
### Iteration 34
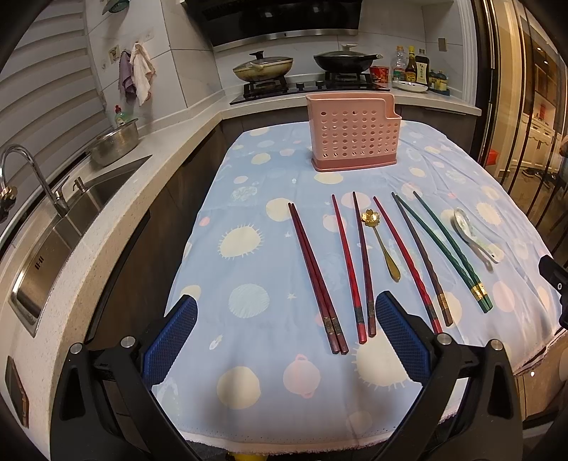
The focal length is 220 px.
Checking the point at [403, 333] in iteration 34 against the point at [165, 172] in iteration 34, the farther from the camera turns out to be the point at [165, 172] in iteration 34.
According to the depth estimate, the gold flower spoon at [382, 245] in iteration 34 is 27.2 cm from the camera.

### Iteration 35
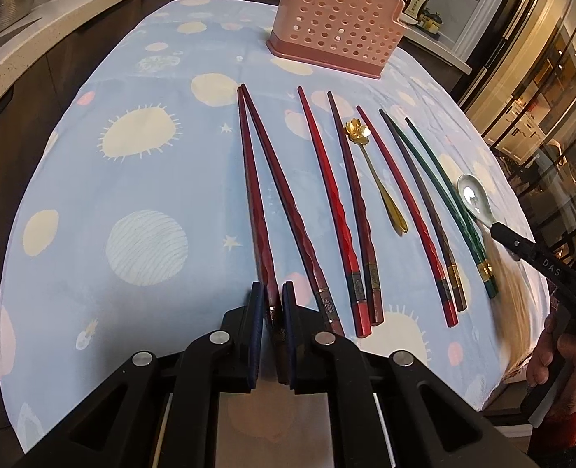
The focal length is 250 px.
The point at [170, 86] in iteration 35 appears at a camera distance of 19.0 cm.
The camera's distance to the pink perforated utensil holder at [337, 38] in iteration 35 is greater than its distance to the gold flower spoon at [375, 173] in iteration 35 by 5.2 cm.

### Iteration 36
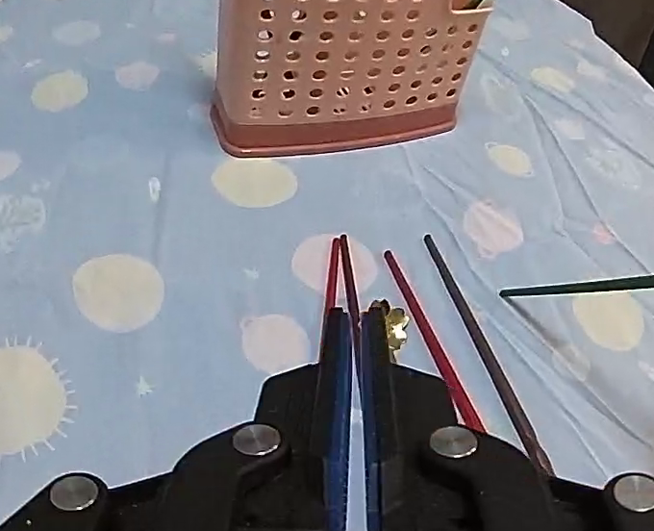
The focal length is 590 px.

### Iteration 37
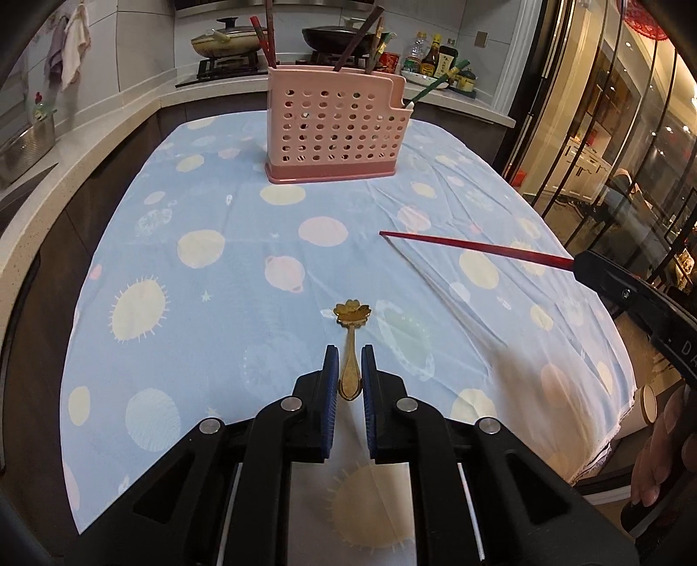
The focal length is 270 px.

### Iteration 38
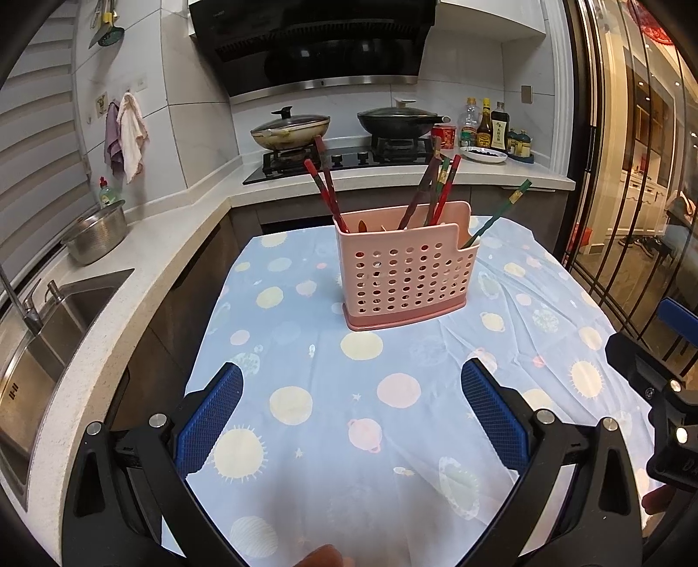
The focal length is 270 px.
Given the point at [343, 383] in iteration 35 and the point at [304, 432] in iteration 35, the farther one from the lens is the point at [304, 432] in iteration 35.
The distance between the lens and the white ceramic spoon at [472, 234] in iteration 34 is 24.6 cm.
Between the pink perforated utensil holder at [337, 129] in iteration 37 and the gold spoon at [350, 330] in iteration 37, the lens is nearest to the gold spoon.
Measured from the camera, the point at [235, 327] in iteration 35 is 8.7 cm away.
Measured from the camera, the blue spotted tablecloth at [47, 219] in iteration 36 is 33.1 cm away.
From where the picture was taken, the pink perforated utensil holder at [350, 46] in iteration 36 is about 35.3 cm away.
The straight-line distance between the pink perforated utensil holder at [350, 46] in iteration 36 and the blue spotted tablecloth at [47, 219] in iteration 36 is 21.7 cm.
